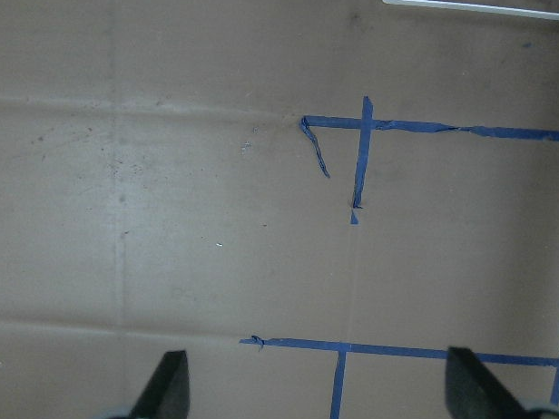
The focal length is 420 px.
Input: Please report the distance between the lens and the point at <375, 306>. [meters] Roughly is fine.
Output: Maybe 0.45 m.
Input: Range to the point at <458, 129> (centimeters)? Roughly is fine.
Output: It's about 41 cm away.
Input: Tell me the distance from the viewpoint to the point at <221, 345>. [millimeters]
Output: The camera is 471 mm from the point at <221, 345>.
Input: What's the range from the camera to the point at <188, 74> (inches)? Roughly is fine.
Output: The depth is 16 in.
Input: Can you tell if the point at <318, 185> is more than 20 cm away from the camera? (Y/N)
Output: Y.
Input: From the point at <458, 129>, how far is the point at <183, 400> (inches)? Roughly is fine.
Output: Best guess: 15 in.
